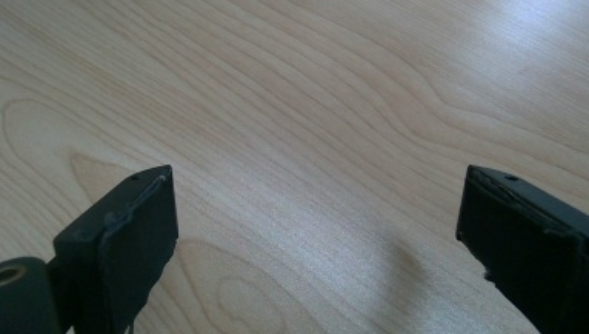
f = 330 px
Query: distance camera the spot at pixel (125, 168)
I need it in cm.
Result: roughly 12.6 cm
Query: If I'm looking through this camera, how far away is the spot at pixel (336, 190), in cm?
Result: roughly 12.8 cm
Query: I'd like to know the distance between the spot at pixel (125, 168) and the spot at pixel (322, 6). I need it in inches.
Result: roughly 5.1 in
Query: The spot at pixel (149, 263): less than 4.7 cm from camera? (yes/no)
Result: no
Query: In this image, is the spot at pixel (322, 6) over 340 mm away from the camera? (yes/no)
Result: no
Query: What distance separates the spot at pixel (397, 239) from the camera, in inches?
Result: roughly 4.7 in
